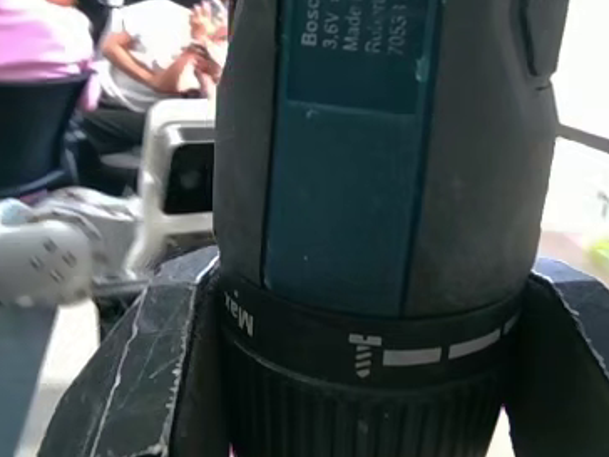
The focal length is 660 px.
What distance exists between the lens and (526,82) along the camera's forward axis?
0.063m

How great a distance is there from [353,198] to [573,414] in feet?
0.107

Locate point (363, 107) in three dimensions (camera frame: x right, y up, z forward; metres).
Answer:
(0.006, 0.011, 0.062)

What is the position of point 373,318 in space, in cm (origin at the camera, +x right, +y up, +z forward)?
(0.7, -0.9, 6.9)

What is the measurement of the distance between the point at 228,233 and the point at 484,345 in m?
0.031

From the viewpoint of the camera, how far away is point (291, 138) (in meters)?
0.065

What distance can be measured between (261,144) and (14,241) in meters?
0.305

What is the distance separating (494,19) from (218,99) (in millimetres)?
29

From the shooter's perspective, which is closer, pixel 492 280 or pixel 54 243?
pixel 492 280

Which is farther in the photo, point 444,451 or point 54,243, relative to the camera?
point 54,243

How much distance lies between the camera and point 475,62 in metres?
0.060

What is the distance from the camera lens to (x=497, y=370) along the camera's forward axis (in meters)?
0.078

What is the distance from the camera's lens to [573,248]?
0.745m

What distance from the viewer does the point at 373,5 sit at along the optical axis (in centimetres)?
5.9

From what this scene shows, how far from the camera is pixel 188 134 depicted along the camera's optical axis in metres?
0.276

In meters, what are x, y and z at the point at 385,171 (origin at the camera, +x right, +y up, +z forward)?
(0.008, 0.006, 0.063)

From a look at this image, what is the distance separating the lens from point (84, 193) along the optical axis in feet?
1.226

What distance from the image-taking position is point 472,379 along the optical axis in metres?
0.075

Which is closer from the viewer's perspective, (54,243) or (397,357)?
(397,357)
